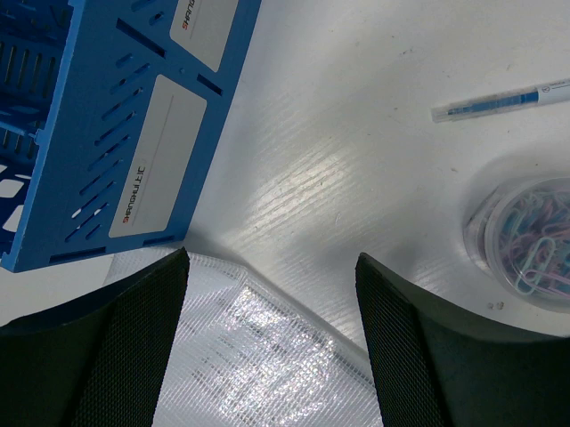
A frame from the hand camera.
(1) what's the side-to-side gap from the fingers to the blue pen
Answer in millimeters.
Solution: Probably 154 millimetres right.
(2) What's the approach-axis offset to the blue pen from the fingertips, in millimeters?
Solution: About 93 millimetres.
